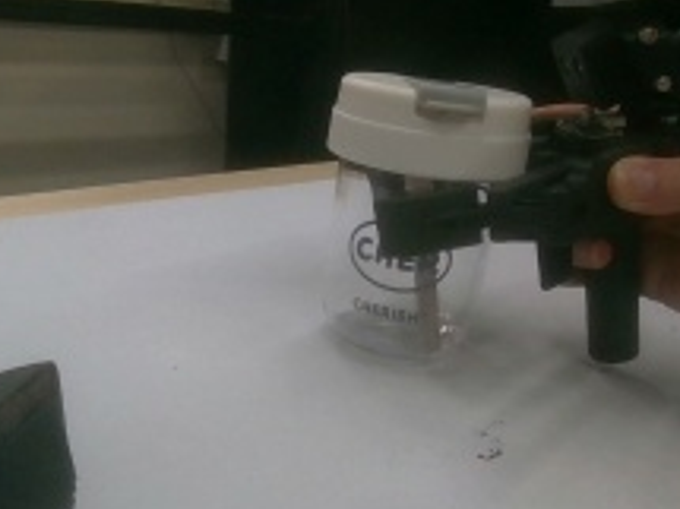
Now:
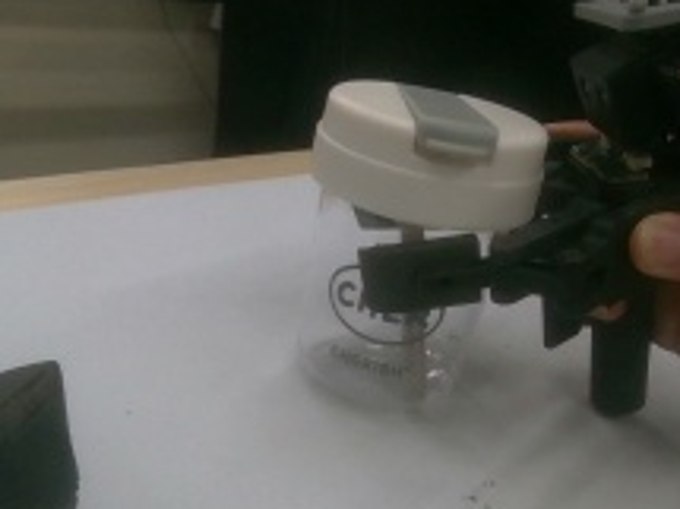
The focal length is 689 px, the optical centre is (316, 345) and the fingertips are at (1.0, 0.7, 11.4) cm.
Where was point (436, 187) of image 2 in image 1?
[436, 141]
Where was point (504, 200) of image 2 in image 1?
[497, 153]
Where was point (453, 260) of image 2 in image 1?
[456, 203]
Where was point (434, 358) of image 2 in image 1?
[445, 315]
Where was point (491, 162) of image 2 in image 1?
[483, 119]
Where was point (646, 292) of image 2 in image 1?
[631, 244]
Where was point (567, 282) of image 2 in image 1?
[555, 214]
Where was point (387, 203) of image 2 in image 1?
[396, 161]
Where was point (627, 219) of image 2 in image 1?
[604, 161]
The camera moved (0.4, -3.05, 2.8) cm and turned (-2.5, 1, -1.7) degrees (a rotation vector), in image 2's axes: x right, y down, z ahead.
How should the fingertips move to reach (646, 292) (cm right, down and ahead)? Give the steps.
Same point in image 1: (631, 244)
Lens distortion: small
With the camera's turn undone = (631, 244) rotated by (2.5, -1, 1.7) degrees = (622, 223)
Parallax in y = 223 − 292 = -69 px
Pixels from centre = 223 − 345 = -122 px
Depth = (focal length × move down − pixels from centre × move ahead) / parallax = (689 × (-3.05) − (-122) × 2.8) / (-69) = (-2101.45 − (-341.6)) / (-69) = -1759.85 / (-69) = 25.5 cm
Right of the camera = (x − centre x) × depth / focal length = (646 − 316) × 25.5 / 689 = 12.2 cm
Down from the camera = (y − centre y) × depth / focal length = (292 − 345) × 25.5 / 689 = -2.0 cm
Offset = (right, down, depth) − fingertips = (12.2, -2.0, 25.5) − (1.0, 0.7, 11.4) = (11.2, -2.7, 14.1) cm
Would the fingertips close on that exact spot? no
